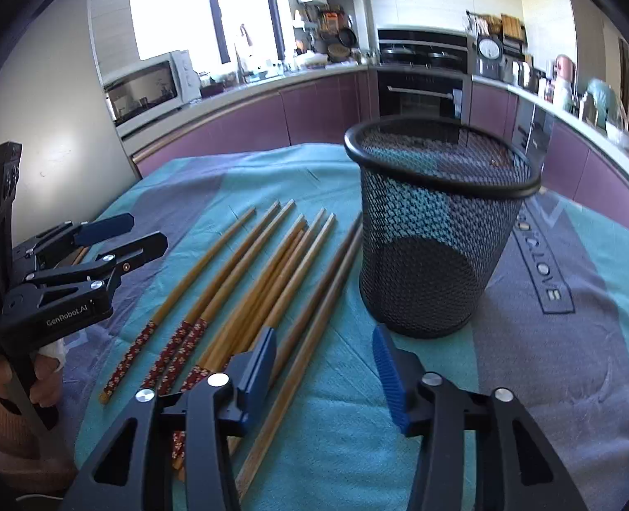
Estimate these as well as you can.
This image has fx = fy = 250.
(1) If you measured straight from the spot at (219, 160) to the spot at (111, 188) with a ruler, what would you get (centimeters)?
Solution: The distance is about 26.2cm.
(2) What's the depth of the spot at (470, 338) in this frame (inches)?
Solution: Roughly 4.8in from the viewpoint.
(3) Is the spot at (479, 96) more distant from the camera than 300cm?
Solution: no
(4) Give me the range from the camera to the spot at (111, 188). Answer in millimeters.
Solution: 385mm from the camera.
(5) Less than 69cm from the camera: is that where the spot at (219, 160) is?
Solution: yes
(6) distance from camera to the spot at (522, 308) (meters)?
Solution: Estimated at 0.125m.
